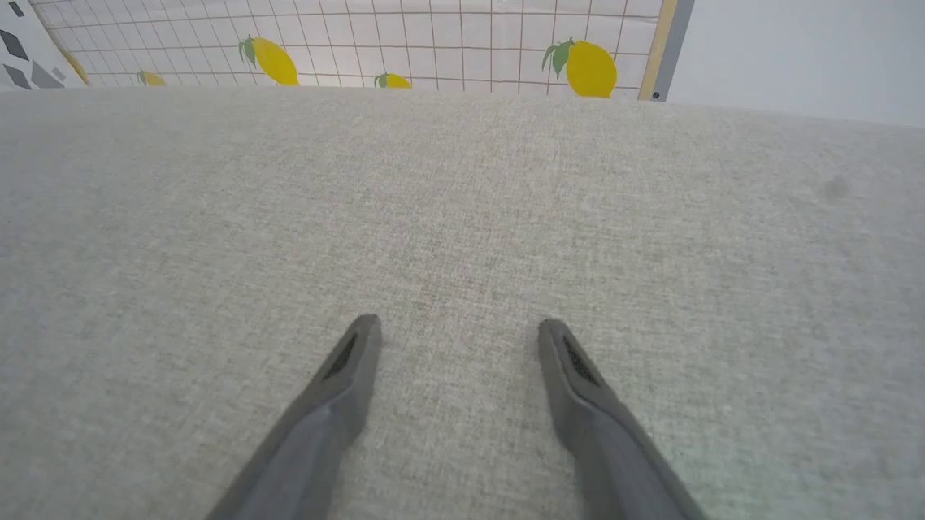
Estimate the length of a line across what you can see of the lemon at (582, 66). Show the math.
Physical size: about 12.3 cm
Endpoints: (547, 49), (615, 83)
Apparent size = sqrt((615 - 547)^2 + (83 - 49)^2) = 76 px
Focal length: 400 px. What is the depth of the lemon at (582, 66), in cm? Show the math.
Distance from the camera = focal length * physical size / apparent size = 400 * 12.3 / 76 = 64.7 cm
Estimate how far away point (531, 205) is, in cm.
14.9
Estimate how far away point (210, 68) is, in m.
0.841
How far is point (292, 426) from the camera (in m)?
0.074
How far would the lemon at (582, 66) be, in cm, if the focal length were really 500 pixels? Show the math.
Distance from the camera = focal length * physical size / apparent size = 500 * 12.3 / 76 = 80.9 cm
